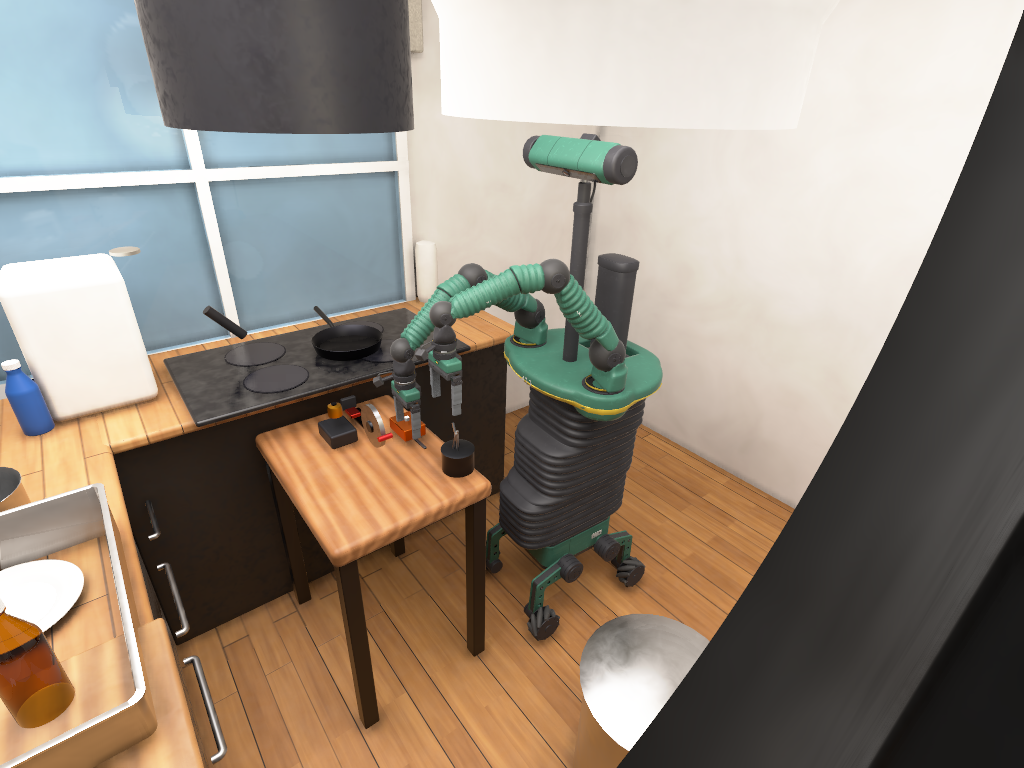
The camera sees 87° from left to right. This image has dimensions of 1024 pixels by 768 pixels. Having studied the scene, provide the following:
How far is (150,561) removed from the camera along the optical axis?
178.5 cm

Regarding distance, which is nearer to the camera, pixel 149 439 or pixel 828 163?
pixel 149 439

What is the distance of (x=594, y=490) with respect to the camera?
2.011 metres

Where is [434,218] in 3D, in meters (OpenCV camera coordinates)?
(-0.375, -0.800, 2.624)

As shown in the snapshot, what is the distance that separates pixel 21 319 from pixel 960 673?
6.728ft

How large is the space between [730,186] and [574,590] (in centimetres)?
197.1

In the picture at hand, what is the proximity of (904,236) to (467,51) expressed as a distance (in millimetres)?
2176

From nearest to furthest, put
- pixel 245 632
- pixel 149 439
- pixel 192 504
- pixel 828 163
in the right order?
1. pixel 149 439
2. pixel 192 504
3. pixel 245 632
4. pixel 828 163

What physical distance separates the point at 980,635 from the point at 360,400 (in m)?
1.846

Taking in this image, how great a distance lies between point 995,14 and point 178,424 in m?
2.858

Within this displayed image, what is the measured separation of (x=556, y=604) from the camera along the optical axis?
218.6 cm

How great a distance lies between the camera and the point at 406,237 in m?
2.521

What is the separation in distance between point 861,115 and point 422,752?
8.972 ft

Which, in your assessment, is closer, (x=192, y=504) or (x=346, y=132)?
(x=346, y=132)

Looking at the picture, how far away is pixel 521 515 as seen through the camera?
75.81 inches

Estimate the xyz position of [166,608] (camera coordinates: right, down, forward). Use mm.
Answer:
(-1200, 780, 1885)

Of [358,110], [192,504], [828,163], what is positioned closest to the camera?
[358,110]

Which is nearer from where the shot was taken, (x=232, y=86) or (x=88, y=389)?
(x=232, y=86)

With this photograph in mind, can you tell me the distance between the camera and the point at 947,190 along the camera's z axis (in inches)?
76.32

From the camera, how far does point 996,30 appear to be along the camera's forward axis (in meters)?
1.736

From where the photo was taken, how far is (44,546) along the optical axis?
1157mm

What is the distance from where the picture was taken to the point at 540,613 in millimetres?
2008

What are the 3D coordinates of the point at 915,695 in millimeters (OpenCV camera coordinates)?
(437, 337, 588)
